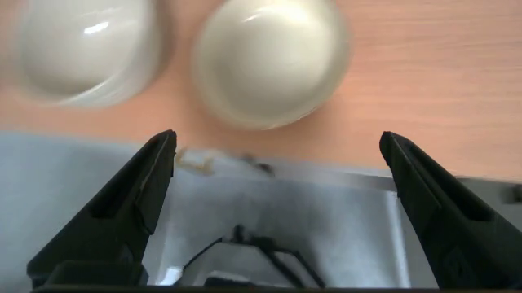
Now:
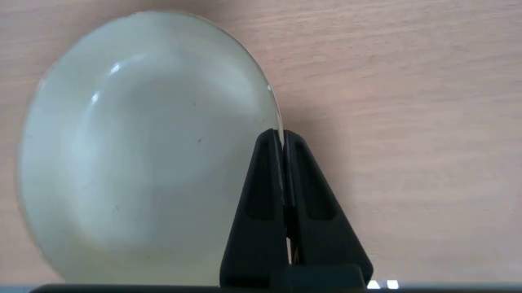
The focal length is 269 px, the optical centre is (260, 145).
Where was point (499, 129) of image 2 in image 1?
[493, 98]
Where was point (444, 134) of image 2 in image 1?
[453, 98]
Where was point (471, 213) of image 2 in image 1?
[462, 150]
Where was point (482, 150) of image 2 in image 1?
[478, 112]
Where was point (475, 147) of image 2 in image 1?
[474, 109]
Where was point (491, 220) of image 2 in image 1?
[476, 156]
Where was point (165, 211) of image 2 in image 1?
[257, 119]
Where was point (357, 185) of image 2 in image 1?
[386, 123]
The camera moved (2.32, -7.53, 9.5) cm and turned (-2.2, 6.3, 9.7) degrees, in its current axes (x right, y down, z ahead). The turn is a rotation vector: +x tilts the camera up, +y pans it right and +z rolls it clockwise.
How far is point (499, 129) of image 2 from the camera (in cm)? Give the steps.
Same point in image 1: (493, 98)
Lens distortion: small
With the camera's turn undone = (493, 98) rotated by (2.2, -6.3, -9.7) degrees = (437, 58)
Shift in y = 58 − 129 = -71 px
Pixels from centre = 58 − 145 = -87 px
Depth = (focal length × move down − pixels from centre × move ahead) ÷ shift = (269 × (-7.53) − (-87) × 9.5) ÷ (-71) = (-2025.57 − (-826.5)) ÷ (-71) = -1199.07 ÷ (-71) = 16.9 cm
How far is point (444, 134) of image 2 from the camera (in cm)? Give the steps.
Same point in image 1: (453, 98)
Lens distortion: small
With the camera's turn undone = (453, 98) rotated by (2.2, -6.3, -9.7) degrees = (402, 63)
Shift in y = 63 − 134 = -71 px
Pixels from centre = 63 − 145 = -82 px
Depth = (focal length × move down − pixels from centre × move ahead) ÷ shift = (269 × (-7.53) − (-82) × 9.5) ÷ (-71) = (-2025.57 − (-779)) ÷ (-71) = -1246.57 ÷ (-71) = 17.6 cm
